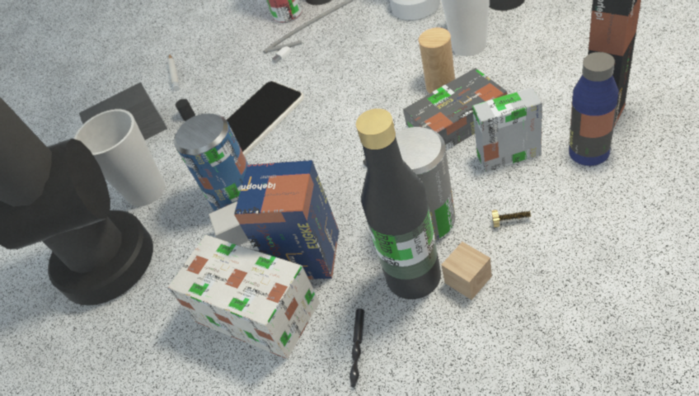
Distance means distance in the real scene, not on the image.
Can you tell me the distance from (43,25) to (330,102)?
0.689 meters

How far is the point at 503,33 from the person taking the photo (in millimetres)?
904

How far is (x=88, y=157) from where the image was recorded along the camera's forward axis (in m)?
0.702

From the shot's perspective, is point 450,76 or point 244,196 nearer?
point 244,196

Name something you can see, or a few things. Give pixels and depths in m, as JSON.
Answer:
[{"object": "cylinder", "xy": [436, 58], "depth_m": 0.799}]

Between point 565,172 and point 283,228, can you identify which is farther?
point 565,172

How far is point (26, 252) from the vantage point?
32.66 inches

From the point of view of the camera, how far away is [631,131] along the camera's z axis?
739mm

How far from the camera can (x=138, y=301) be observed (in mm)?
737

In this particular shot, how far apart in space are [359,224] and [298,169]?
0.430 ft

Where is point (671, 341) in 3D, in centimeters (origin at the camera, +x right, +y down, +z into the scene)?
(29.4, 13.1, 57.4)

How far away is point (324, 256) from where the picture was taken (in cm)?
67.1

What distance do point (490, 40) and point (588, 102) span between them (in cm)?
28.1

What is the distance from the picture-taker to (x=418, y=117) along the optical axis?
2.540 feet

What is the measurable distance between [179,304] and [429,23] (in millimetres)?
554

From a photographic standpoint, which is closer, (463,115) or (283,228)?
(283,228)

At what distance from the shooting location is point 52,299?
76.9 centimetres

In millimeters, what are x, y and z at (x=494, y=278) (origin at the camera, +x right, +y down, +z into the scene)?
(151, 84, 655)
